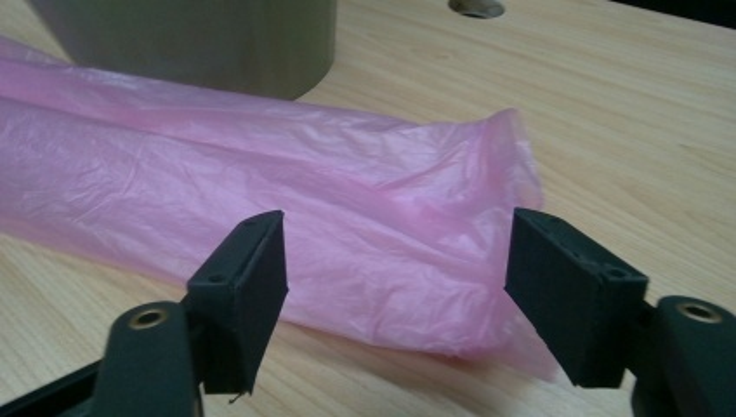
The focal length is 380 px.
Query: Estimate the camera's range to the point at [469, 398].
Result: The point at [469, 398] sits about 0.130 metres away.
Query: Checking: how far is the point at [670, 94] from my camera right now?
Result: About 0.249 metres from the camera.
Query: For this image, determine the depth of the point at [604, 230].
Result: Estimated at 0.177 metres.
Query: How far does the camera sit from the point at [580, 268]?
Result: About 0.070 metres.
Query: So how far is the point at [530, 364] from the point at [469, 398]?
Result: Approximately 0.024 metres.
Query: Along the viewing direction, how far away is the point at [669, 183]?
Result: It's about 0.198 metres away.
